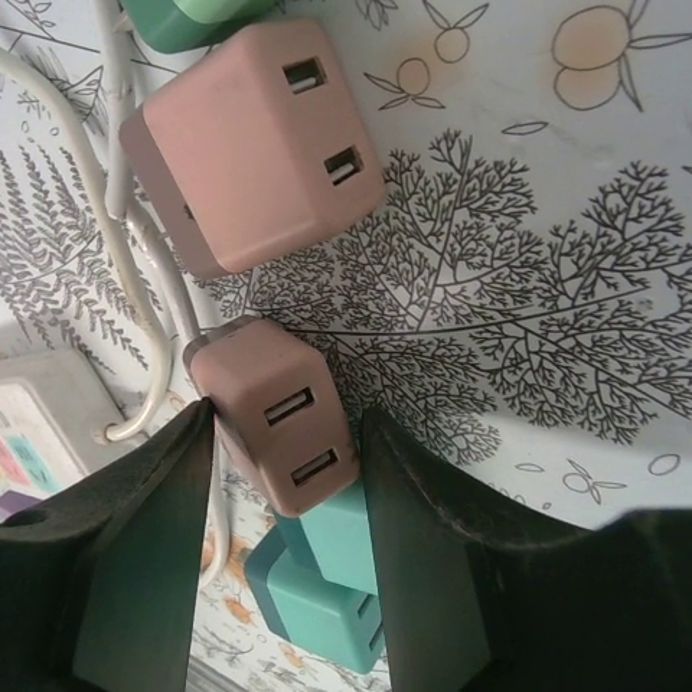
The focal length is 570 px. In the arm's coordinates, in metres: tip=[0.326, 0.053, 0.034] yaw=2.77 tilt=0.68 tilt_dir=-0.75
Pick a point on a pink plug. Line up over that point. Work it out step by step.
Pink plug: pixel (278, 424)
Spot straight below the gripper: (287, 416)
Gap right in the picture ~ 0.005 m
Gap up in the picture ~ 0.007 m
Picture right, in the arm's axes = (cos(yaw), sin(yaw)) = (cos(2.77), sin(2.77)) = (-0.932, 0.363)
Picture up, in the arm's axes = (-sin(yaw), cos(yaw)) = (-0.363, -0.932)
Move = gap right * picture right + gap up * picture up = 0.005 * (-0.932, 0.363) + 0.007 * (-0.363, -0.932) = (-0.007, -0.005) m
Target = tip + move = (0.326, 0.053) + (-0.007, -0.005) = (0.319, 0.048) m
Length of the move = sqrt((-0.007)**2 + (-0.005)**2) = 0.009 m
Lined up already (within 0.02 m)? 0.009 < 0.02, so yes
